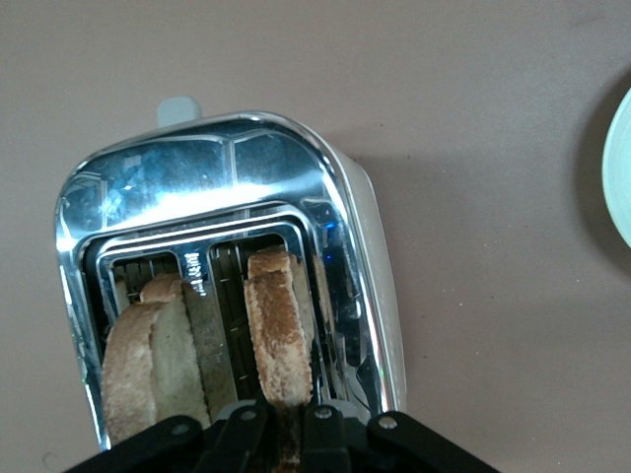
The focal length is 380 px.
1. Give me the depth of pixel (160, 431). Measure in inches.
4.2 inches
2. What's the camera depth reading for pixel (252, 386)? Measure in inches.
7.2 inches
3. Checking: how far is pixel (282, 441) from my camera right now? Measure in inches.
4.9 inches
4. Distance between pixel (160, 431) and pixel (228, 420) please
Measure in inches.
0.8 inches
5. distance from camera to pixel (424, 226)? Measure in inches.
12.9 inches
6. If I drew a straight line from pixel (252, 386) to pixel (282, 441), how long would it be? Measure in inches.
2.4 inches
